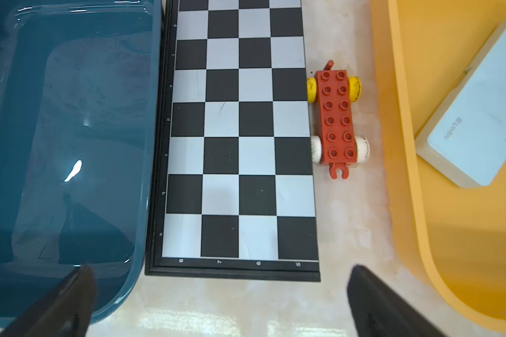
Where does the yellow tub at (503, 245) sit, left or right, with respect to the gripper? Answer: right
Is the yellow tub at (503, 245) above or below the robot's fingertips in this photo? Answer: above
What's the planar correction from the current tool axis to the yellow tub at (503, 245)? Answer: right: 27.3 centimeters, down: 11.4 centimeters
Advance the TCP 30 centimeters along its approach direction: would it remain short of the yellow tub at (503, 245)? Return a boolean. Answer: false
